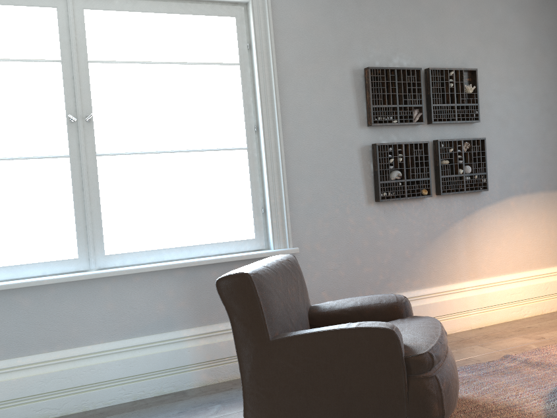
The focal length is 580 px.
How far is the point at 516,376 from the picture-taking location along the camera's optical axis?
3.22 m

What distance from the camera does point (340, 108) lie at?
412cm

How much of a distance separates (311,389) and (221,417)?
821 mm

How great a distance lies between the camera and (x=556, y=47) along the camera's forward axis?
16.6 feet

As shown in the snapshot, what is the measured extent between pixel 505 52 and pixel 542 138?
78cm

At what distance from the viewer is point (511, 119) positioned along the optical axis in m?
4.80

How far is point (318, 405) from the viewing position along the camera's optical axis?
2.40 metres

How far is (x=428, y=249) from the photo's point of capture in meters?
4.41

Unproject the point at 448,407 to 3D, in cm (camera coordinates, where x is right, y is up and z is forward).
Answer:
(68, -79, 237)

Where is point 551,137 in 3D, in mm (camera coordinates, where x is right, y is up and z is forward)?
(2288, 601, 4991)

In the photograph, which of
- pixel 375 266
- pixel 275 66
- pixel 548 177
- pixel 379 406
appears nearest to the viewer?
pixel 379 406

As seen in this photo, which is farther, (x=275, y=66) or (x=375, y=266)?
(x=375, y=266)

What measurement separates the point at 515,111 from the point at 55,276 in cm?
375

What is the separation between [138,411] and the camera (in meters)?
3.20

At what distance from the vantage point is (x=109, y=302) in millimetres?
3398

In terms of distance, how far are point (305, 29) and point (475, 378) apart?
8.07 feet

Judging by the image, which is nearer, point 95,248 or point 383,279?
point 95,248

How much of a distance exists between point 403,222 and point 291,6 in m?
1.73

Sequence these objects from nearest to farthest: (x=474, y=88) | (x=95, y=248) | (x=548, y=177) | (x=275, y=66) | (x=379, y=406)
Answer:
(x=379, y=406) < (x=95, y=248) < (x=275, y=66) < (x=474, y=88) < (x=548, y=177)

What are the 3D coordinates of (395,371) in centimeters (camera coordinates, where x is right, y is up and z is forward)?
(46, -64, 231)

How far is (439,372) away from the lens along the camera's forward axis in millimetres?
2373

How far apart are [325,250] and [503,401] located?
1522 mm

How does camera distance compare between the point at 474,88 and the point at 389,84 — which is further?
the point at 474,88
